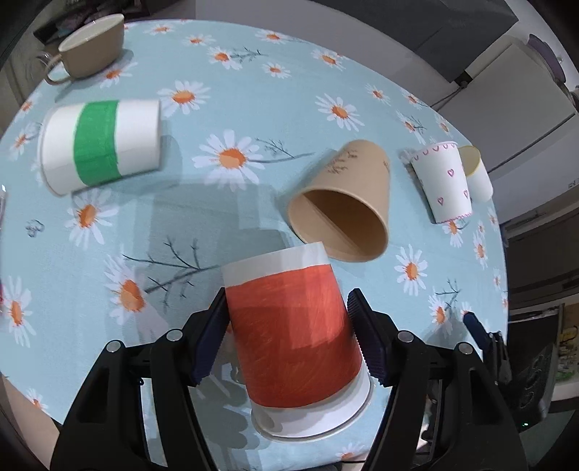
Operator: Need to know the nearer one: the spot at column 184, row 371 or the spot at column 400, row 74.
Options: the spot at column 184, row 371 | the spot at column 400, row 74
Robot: the spot at column 184, row 371
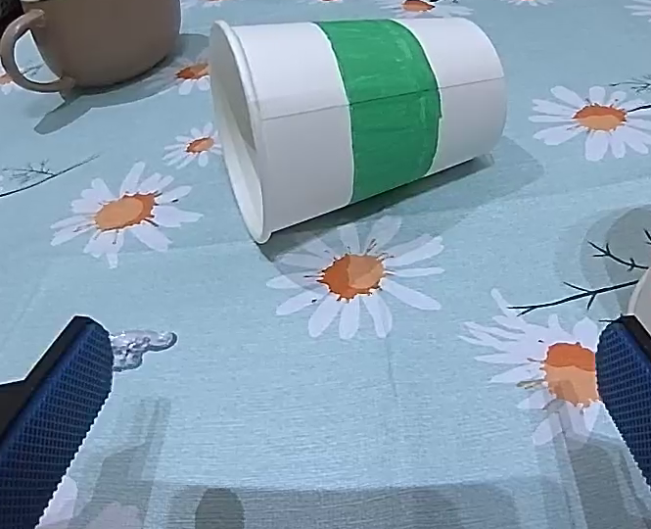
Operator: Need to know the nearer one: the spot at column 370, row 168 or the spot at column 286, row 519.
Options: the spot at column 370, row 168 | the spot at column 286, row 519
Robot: the spot at column 286, row 519
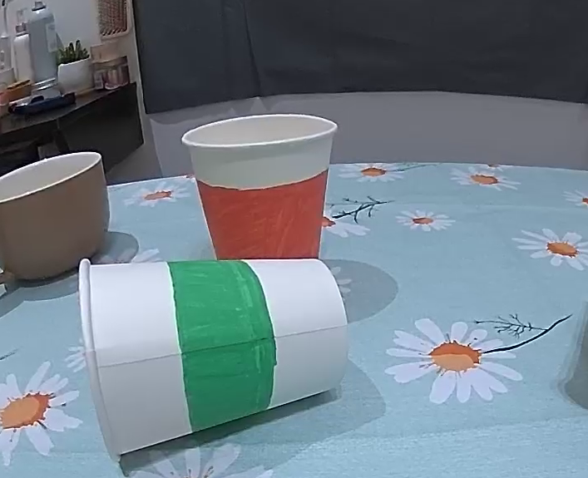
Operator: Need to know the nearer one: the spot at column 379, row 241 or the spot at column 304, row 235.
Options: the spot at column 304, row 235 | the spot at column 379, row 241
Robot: the spot at column 304, row 235
